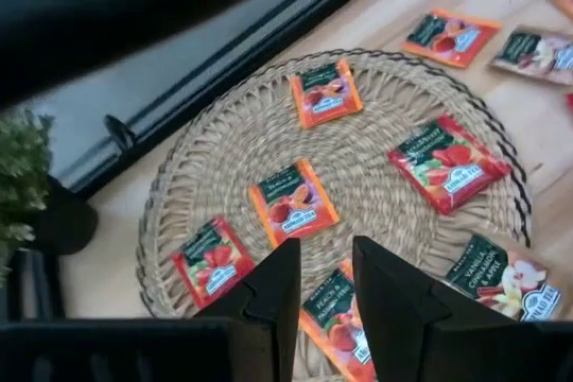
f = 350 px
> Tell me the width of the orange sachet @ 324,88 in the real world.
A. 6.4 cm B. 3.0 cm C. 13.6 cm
A
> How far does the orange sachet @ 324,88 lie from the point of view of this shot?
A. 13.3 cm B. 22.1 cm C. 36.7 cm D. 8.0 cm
C
